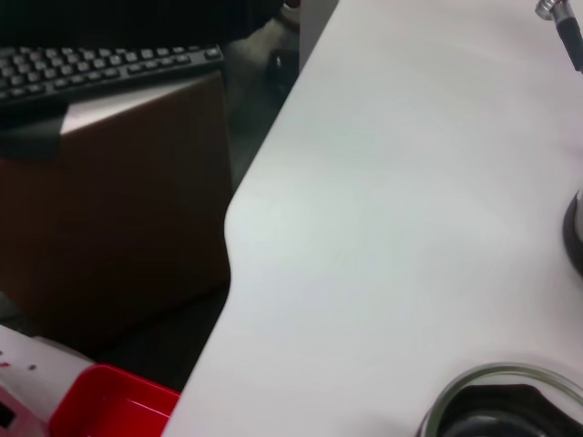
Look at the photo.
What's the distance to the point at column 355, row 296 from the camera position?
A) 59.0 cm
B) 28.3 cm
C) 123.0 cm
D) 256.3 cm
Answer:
B
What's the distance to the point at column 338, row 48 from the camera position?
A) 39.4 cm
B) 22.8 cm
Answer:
A
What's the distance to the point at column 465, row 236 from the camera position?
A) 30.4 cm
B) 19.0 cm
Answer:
A
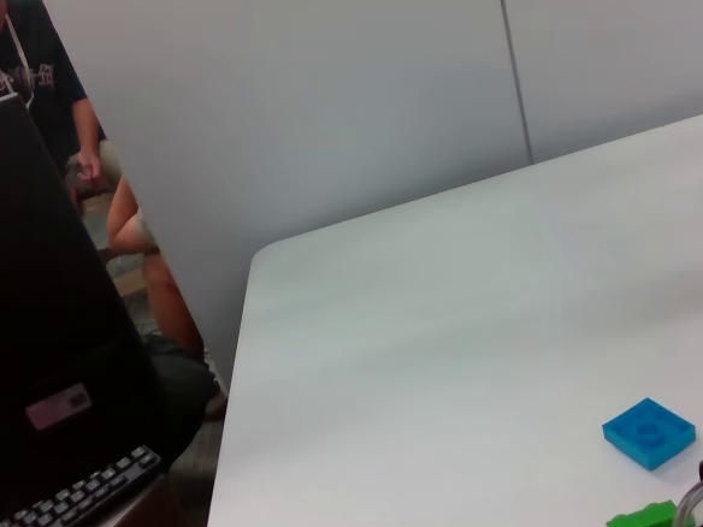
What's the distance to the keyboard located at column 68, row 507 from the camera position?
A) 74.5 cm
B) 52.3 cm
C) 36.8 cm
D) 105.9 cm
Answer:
A
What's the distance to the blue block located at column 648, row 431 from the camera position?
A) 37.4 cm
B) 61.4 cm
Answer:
A
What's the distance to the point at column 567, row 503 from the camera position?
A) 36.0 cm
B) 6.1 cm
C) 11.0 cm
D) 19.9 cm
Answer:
A
